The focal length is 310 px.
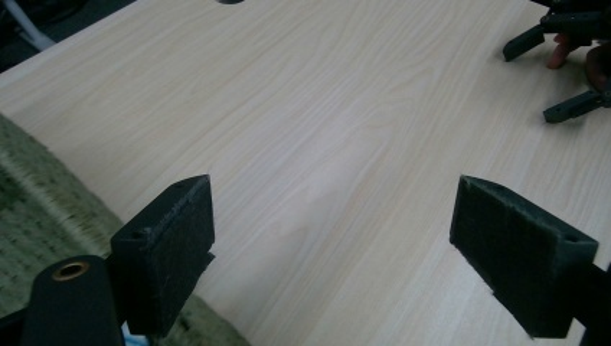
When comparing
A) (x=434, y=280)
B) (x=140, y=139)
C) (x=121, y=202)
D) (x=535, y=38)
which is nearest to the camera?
(x=434, y=280)

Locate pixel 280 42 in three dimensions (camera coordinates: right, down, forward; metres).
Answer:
(-0.028, -0.154, 0.369)

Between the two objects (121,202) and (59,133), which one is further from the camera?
(59,133)

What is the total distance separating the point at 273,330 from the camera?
0.706ft

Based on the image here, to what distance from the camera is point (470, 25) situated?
0.396 m

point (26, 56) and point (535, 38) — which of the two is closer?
point (535, 38)

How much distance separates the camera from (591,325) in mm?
62

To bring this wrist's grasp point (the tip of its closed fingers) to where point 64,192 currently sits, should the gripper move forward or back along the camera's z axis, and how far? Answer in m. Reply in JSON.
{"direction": "forward", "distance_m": 0.029}

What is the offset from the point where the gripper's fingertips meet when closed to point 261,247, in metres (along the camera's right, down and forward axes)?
(-0.044, 0.052, 0.131)

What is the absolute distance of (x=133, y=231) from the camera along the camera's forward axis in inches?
2.61

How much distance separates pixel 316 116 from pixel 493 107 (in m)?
0.188

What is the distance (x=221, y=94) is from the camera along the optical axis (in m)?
0.323

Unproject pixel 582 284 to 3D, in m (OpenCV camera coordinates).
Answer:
(0.058, 0.023, 0.064)

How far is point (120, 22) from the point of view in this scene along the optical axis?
14.96 inches

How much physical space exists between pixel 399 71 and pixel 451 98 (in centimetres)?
6.4

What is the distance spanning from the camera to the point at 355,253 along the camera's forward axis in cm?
24.4

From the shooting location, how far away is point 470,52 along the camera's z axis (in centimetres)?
37.0

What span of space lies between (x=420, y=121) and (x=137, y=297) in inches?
11.77

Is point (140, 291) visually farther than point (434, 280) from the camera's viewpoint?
No

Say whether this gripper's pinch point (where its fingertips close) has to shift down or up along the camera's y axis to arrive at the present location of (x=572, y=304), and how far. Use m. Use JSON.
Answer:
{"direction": "down", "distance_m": 0.021}

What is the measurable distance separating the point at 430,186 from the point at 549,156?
0.128 metres

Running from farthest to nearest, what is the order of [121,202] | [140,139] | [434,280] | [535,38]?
[535,38] > [140,139] > [121,202] > [434,280]

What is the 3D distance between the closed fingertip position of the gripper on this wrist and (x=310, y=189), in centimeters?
15.8

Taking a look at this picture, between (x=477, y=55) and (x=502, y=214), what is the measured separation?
1.188ft

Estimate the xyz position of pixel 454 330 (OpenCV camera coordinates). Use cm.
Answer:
(10.6, 11.2, 21.8)

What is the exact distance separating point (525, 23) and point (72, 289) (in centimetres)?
52.2

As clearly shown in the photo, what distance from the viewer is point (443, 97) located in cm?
33.1
